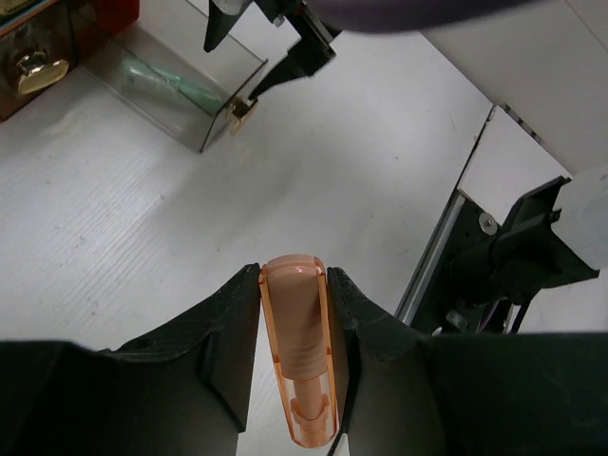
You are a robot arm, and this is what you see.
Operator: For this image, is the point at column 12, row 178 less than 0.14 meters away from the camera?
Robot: Nope
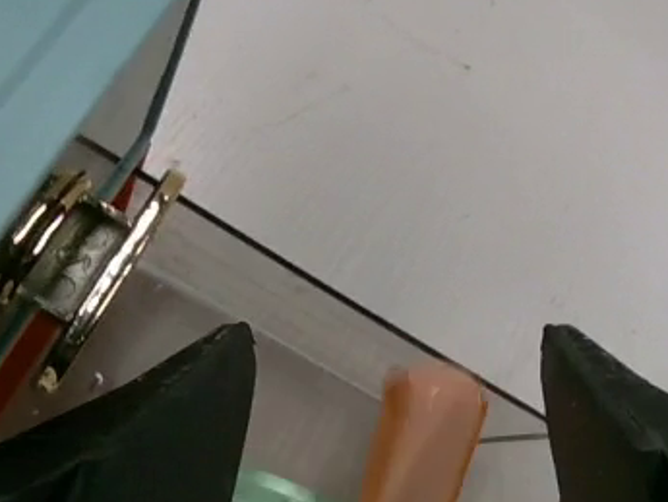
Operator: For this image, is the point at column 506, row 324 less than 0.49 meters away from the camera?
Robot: Yep
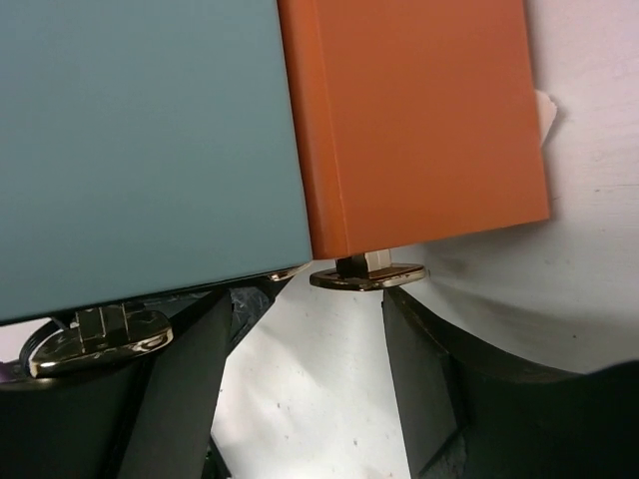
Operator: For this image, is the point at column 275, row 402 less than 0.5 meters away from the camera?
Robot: Yep
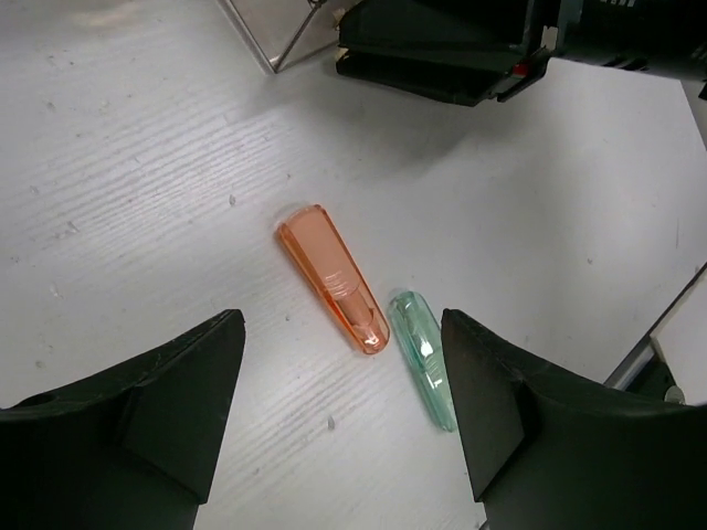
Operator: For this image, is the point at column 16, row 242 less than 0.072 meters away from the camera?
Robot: Nope
